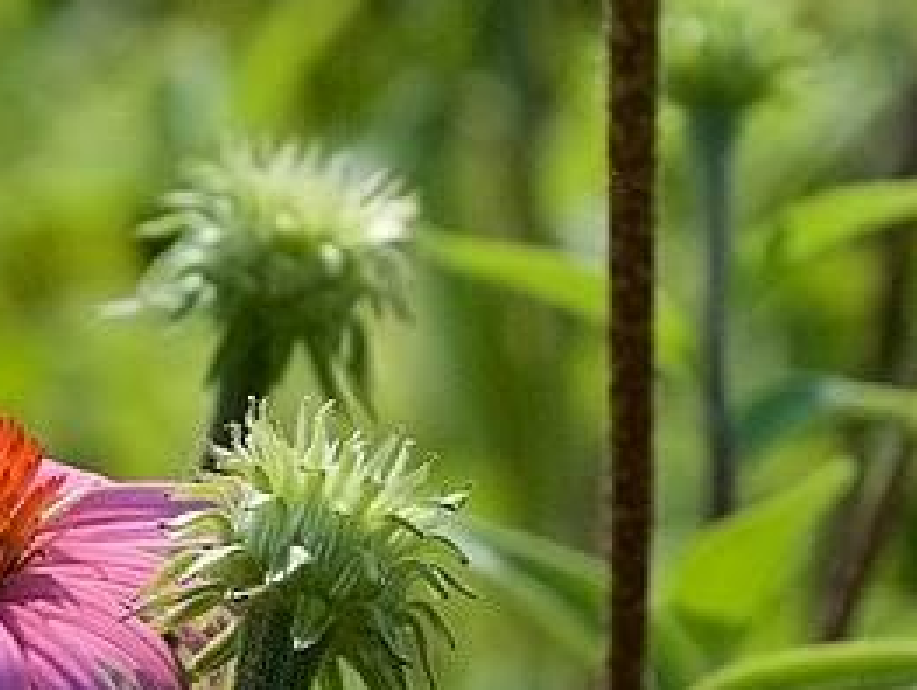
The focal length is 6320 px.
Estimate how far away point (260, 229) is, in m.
0.655
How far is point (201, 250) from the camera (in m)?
0.657
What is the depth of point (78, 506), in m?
0.571
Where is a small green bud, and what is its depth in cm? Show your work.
Position in the image: (323, 555)
Edge pixels: (211, 474), (446, 642)
Size in the image = √((446 - 211)² + (642 - 474)²) = 289 px
Actual size ≈ 2.4 cm
Depth = focal length × actual size / size in the image = 6320 × 2.4 / 289 = 52.5 cm
